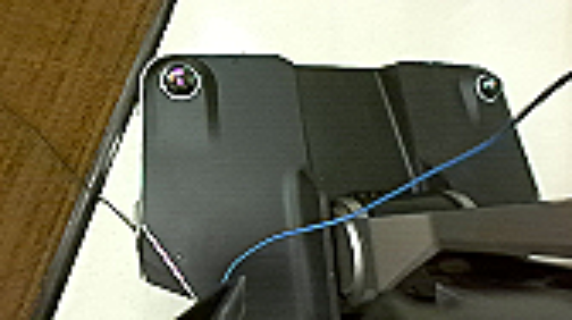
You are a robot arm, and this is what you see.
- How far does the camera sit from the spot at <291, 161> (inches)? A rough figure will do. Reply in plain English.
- The camera is separated from the spot at <291, 161> by 17 in.
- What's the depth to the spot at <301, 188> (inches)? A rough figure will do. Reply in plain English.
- The camera sees the spot at <301, 188> at a depth of 16 in.
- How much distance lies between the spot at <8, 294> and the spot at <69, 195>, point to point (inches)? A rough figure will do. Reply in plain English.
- The distance of the spot at <8, 294> from the spot at <69, 195> is about 8 in.
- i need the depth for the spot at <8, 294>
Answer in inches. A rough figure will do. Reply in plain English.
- The image puts the spot at <8, 294> at a depth of 22 in.
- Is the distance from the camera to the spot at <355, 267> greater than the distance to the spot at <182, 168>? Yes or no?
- No.
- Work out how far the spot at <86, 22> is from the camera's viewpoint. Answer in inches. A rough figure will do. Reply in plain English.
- The depth of the spot at <86, 22> is 27 in.
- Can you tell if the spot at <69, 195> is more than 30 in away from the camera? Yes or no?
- No.
